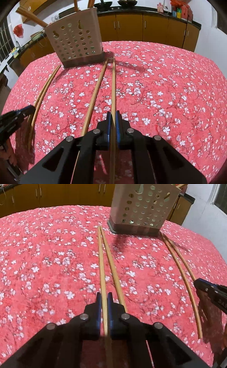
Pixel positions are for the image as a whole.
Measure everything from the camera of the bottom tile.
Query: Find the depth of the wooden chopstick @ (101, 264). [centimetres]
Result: 15.2 cm.
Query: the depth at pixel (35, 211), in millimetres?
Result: 220 mm.
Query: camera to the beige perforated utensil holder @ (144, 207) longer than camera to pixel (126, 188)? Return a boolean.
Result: True
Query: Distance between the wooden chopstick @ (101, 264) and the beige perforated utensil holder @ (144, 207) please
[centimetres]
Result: 14.1 cm.
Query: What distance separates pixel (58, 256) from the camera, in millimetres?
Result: 147 mm.
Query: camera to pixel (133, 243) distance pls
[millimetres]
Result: 205 mm.
